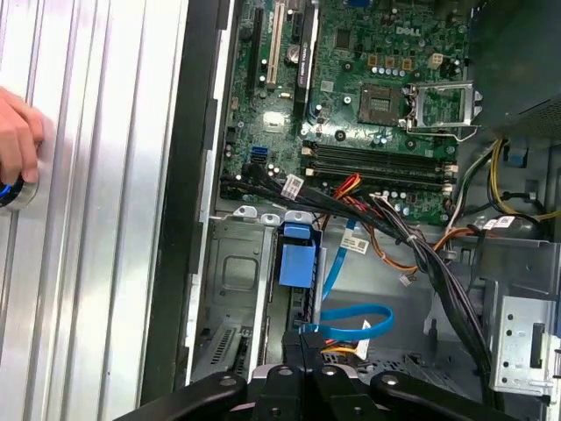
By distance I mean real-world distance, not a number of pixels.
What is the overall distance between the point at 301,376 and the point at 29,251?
0.39m

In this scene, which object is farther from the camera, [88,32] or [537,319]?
[88,32]

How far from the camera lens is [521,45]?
29.5 cm

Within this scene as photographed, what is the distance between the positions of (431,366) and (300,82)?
0.31 m

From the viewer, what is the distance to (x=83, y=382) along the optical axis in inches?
14.93

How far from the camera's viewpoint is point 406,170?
364 millimetres

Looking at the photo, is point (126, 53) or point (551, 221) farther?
point (126, 53)

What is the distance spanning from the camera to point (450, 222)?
0.35 meters

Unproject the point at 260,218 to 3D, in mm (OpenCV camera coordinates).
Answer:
(-11, 3, 224)

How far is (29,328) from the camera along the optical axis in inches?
14.90

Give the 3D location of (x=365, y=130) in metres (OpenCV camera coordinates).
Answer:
(0.093, -0.089, 0.369)

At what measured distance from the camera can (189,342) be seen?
0.694 feet

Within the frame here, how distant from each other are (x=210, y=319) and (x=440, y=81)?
35.6cm

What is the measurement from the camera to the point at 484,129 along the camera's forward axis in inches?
13.23

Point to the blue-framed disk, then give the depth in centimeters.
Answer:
(296,254), 22.5 centimeters

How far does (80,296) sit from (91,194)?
0.11m

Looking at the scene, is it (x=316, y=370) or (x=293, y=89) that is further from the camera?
(x=293, y=89)

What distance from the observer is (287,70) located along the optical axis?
367 mm
